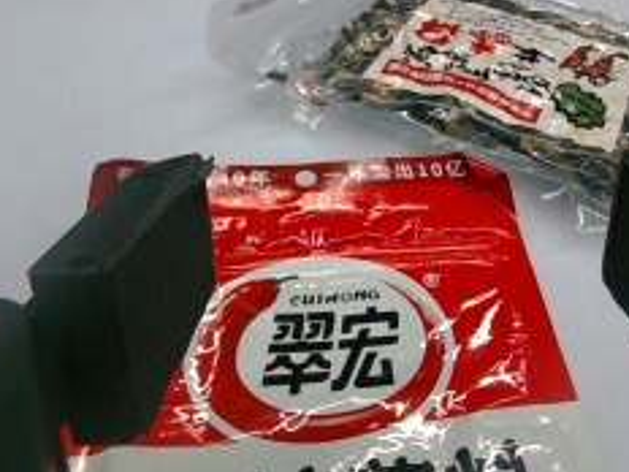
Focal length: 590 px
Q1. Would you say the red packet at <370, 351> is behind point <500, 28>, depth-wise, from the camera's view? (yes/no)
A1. No.

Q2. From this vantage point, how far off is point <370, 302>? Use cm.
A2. 19.9 cm.

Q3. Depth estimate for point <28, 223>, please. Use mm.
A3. 233 mm.

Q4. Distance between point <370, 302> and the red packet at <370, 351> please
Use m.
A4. 0.017 m.

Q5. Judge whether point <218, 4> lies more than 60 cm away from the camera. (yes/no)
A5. No.

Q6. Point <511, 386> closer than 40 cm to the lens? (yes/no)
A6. Yes.

